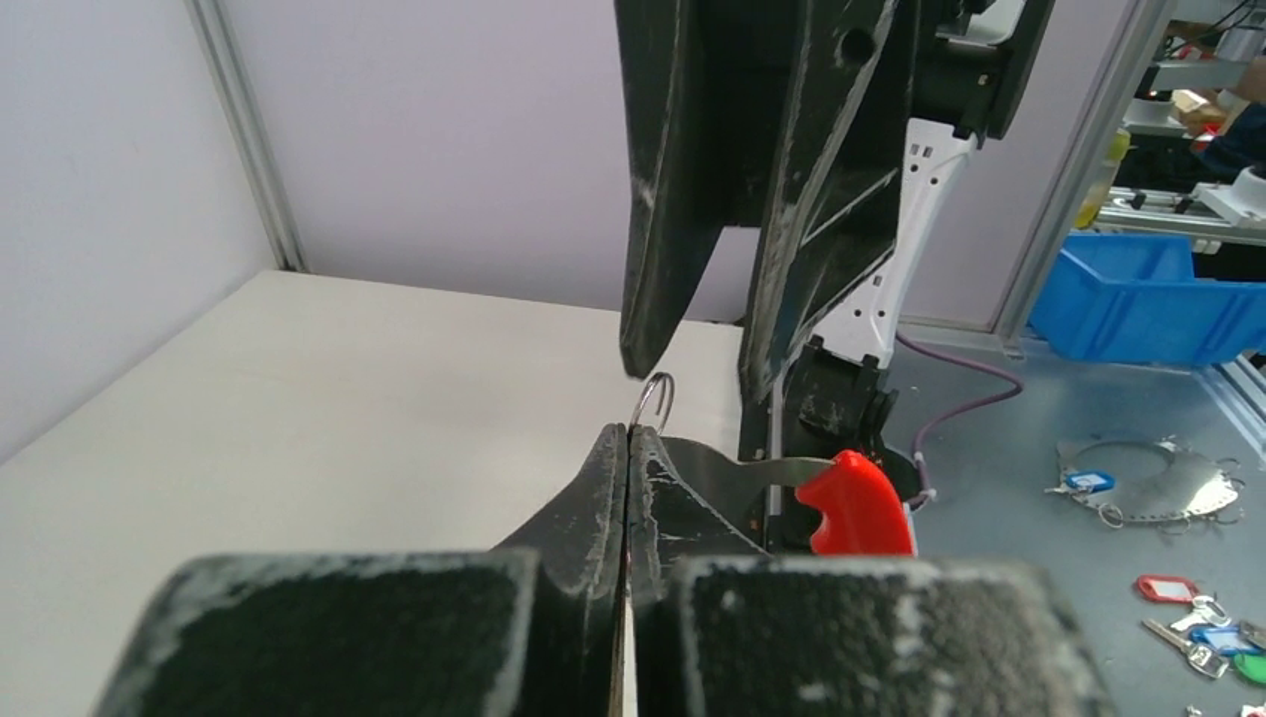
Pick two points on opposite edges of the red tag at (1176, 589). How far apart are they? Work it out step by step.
Physical size ≈ 5.2 cm
Edge pixels: (1138, 589), (1198, 589)
Apparent size = 1198 − 1138 = 60 px
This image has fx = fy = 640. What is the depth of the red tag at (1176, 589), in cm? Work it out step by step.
Depth = focal length × physical size / apparent size = 640 × 5.2 / 60 = 55.5 cm
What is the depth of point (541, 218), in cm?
87.4
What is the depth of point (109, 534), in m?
0.556
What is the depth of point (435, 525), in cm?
57.6
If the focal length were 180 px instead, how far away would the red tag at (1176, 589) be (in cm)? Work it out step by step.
Depth = focal length × physical size / apparent size = 180 × 5.2 / 60 = 15.6 cm
